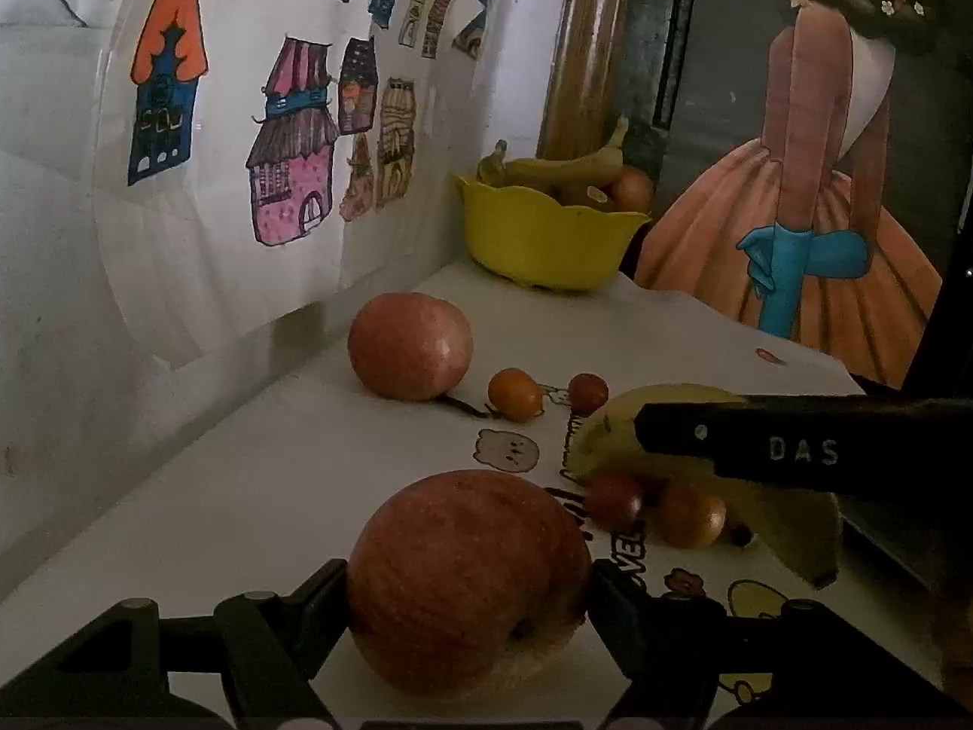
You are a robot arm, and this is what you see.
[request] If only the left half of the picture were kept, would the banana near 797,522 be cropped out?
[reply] yes
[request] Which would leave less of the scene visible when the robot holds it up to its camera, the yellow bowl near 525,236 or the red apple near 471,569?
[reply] the yellow bowl
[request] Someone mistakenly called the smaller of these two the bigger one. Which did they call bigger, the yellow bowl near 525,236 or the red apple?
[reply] the red apple
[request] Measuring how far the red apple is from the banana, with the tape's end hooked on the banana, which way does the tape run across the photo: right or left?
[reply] left
